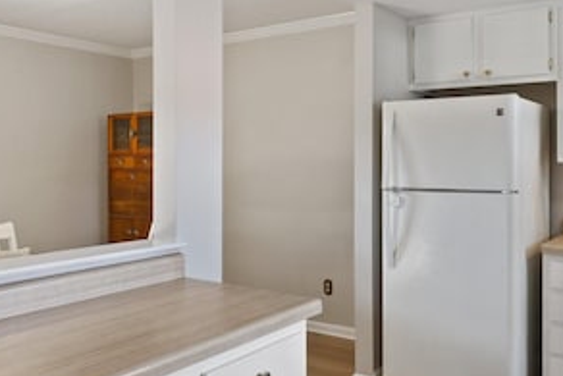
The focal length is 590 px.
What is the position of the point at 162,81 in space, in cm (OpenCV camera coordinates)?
(-40, -37, 210)

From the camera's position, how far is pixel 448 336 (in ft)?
9.99

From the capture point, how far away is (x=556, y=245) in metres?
2.88

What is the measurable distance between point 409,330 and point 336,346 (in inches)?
42.2

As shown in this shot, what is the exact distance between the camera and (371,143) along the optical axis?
3.31 m

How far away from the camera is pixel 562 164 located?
3304 mm

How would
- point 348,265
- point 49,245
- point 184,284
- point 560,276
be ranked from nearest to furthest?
1. point 184,284
2. point 560,276
3. point 348,265
4. point 49,245

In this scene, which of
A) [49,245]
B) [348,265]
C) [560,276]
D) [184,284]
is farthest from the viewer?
[49,245]

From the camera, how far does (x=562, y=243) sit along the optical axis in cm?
293

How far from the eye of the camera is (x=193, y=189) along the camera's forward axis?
7.03 ft

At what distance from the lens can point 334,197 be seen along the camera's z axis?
167 inches

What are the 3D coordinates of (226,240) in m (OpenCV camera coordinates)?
(-0.42, 0.41, 4.87)

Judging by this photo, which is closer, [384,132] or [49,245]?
[384,132]

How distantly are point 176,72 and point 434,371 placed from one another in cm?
208

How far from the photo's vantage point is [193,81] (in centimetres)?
213

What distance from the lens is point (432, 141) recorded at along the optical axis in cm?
302

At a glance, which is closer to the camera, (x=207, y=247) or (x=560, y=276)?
(x=207, y=247)

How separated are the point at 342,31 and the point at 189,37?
7.41 feet

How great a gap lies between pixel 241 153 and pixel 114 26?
135cm

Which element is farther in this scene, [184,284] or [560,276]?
[560,276]

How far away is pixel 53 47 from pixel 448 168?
3.50 metres

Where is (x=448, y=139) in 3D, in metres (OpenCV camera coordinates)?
(0.87, -0.25, 2.96)

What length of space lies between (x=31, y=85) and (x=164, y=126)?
319cm
